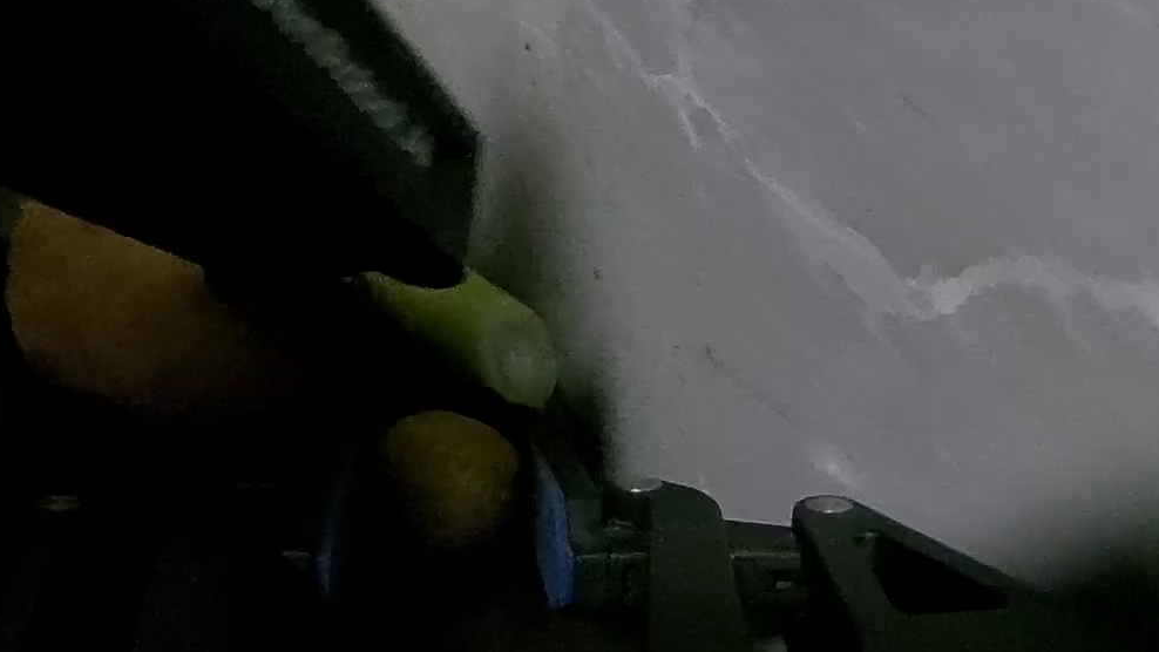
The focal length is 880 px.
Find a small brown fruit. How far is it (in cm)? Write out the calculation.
Position in the image: (453, 469)
Endpoints: (437, 411), (478, 547)
Apparent span = √((478 − 437)² + (547 − 411)²) = 142 px
Real span ≈ 2.5 cm
Distance from the camera = focal length × real span ÷ apparent span = 880 × 2.5 ÷ 142 = 15.5 cm
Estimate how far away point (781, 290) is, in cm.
11.5
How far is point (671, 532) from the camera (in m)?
0.089
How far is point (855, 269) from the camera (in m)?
0.100
